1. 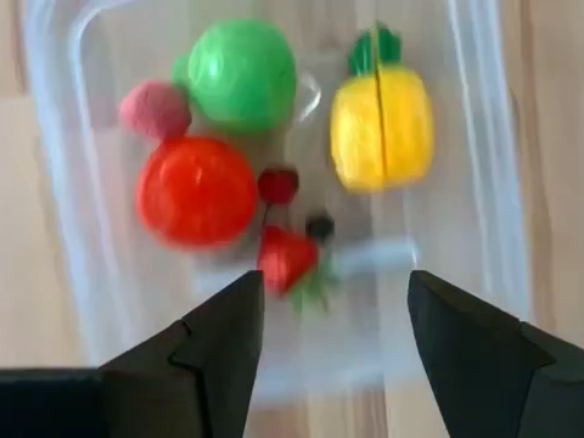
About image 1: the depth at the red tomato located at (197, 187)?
172 mm
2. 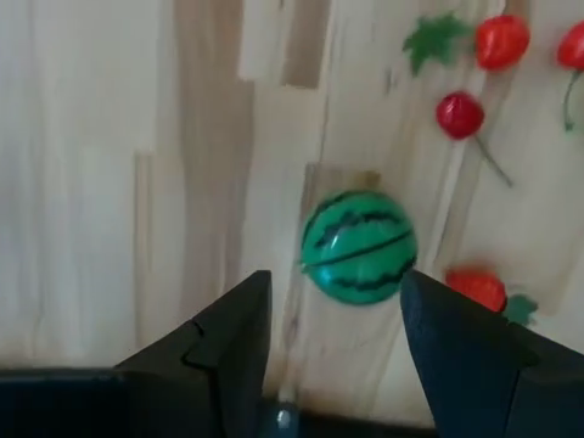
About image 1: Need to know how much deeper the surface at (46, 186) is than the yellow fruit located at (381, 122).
52 mm
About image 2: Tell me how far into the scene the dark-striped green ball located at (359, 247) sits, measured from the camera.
190 mm
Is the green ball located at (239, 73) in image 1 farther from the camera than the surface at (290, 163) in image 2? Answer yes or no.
No
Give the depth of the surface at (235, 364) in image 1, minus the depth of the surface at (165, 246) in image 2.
-181 mm
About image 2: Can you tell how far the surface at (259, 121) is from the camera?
228 mm
